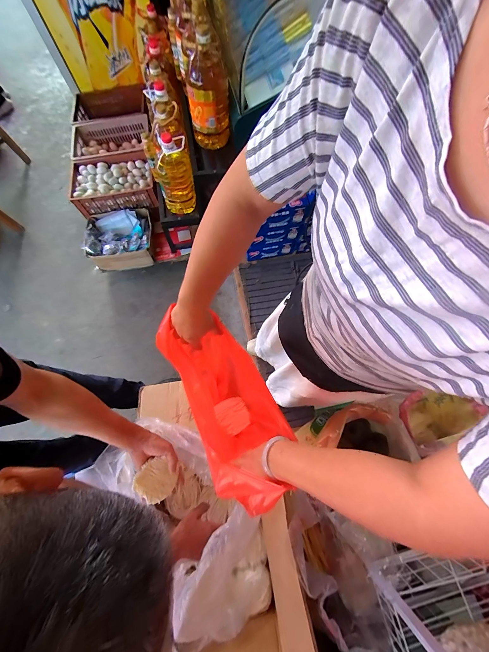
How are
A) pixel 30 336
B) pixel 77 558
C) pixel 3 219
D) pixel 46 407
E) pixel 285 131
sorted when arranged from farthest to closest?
1. pixel 3 219
2. pixel 30 336
3. pixel 46 407
4. pixel 285 131
5. pixel 77 558

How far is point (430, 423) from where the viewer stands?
1.014 m

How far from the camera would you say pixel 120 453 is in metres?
0.617

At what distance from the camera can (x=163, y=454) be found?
0.602 metres

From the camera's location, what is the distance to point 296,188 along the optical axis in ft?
0.927

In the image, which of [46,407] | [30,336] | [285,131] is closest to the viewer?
[285,131]

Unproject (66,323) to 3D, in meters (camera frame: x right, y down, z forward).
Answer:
(-1.058, -0.016, 1.459)

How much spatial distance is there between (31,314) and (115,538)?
171.7 centimetres

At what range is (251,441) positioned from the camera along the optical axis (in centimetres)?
58.4

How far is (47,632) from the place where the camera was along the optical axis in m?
0.116

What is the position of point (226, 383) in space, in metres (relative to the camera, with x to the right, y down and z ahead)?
(-0.052, 0.166, 0.709)

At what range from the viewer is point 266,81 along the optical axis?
3.114 ft

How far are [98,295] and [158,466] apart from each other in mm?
1256

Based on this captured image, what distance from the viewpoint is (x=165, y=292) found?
1.466 meters

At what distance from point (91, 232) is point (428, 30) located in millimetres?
1606

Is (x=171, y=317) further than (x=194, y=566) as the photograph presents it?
No

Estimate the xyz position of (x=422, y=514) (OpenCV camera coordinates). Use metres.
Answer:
(0.157, 0.167, 0.217)

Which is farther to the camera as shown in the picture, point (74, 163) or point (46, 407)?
point (74, 163)

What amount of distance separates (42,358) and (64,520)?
1.474 metres

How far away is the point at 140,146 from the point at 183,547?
1.882 metres

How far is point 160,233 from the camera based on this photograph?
1489 mm

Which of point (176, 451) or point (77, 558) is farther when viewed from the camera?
point (176, 451)

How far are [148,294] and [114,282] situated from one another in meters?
0.208
